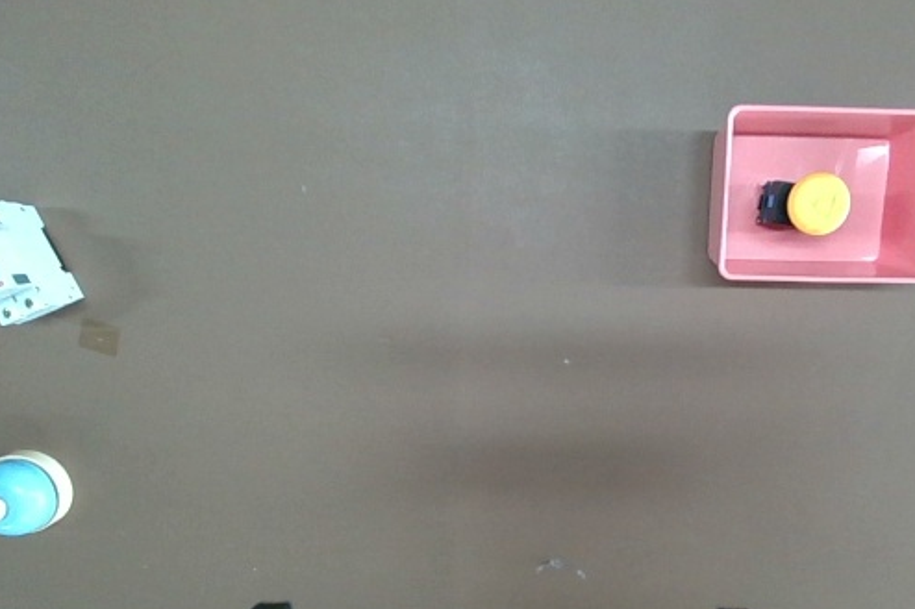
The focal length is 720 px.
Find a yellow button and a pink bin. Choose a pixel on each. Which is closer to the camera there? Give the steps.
Yellow button: pixel (819, 200), depth ≈ 44.3 cm
Pink bin: pixel (889, 154), depth ≈ 51.2 cm
Compare the depths: 44.3 < 51.2
Closer: yellow button
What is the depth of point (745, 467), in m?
0.56
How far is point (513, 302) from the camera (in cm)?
53.4
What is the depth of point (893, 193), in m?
0.51
